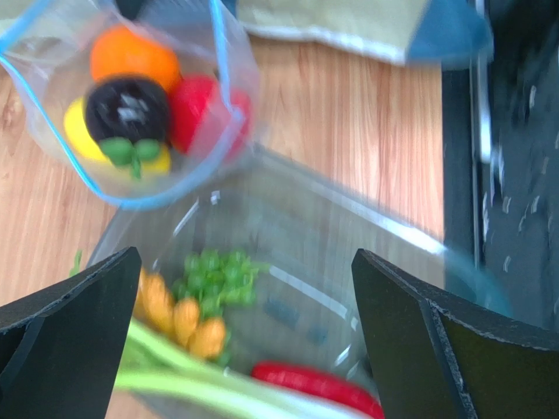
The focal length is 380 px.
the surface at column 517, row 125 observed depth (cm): 43.3
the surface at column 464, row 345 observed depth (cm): 7.6
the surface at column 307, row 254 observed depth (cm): 41.7
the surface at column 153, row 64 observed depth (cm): 29.7
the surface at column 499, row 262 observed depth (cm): 40.4
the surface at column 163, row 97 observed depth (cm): 27.6
